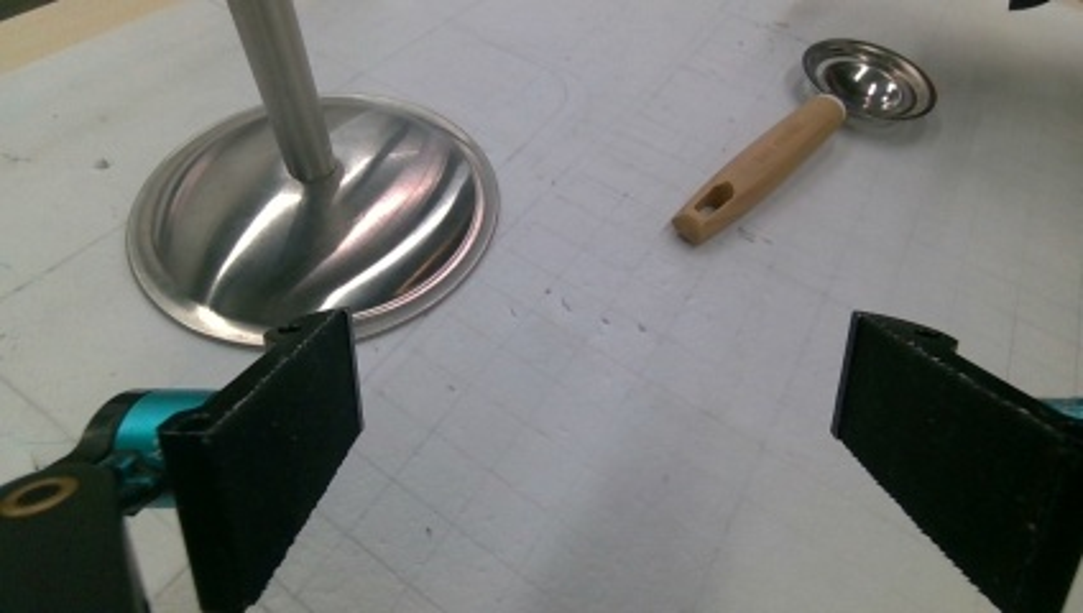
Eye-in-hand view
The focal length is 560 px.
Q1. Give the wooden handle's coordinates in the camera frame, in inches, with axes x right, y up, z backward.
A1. (3.9, 2.5, -9.8)

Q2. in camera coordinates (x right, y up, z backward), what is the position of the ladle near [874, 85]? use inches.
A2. (7.4, 4.9, -12.2)

